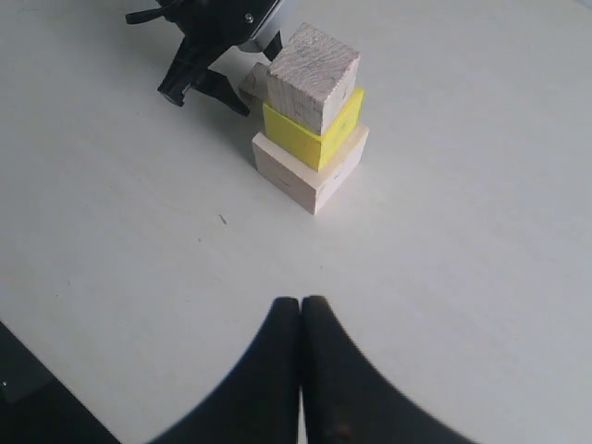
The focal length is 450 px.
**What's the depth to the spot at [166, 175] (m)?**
0.509 meters

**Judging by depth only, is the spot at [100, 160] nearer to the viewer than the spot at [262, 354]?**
no

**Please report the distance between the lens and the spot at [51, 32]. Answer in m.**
0.576 meters

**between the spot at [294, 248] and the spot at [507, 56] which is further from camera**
the spot at [507, 56]

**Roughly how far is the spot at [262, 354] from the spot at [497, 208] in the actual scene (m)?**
0.457 meters

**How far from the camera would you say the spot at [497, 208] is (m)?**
0.486 meters

